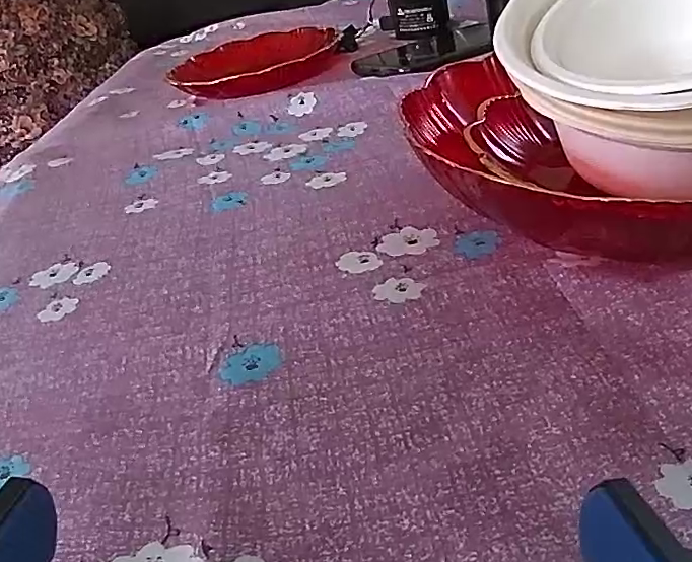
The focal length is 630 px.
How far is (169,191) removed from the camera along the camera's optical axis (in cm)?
36.6

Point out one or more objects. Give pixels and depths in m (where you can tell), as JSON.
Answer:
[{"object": "separate red plate", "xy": [251, 63]}, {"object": "purple floral tablecloth", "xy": [322, 408], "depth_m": 0.194}, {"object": "floral garment", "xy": [7, 43]}]

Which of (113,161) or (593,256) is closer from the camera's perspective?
(593,256)

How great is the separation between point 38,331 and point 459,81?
231 mm

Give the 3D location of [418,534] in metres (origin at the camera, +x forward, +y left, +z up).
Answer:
(0.147, -0.019, -0.063)

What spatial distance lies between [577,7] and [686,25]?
53mm

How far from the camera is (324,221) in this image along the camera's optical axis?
0.296 m

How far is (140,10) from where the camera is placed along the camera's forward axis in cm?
155.9

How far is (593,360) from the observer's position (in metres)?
0.188

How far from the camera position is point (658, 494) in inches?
5.52

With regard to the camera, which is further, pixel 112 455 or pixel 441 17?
pixel 441 17

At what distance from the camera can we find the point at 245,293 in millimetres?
255

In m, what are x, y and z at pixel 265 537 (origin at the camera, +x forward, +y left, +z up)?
(0.153, 0.021, -0.067)

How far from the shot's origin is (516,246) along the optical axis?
0.251 metres

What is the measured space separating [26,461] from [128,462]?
0.132 ft

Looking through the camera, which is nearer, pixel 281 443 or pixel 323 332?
pixel 281 443

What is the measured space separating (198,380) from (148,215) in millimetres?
159

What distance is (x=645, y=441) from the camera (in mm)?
157
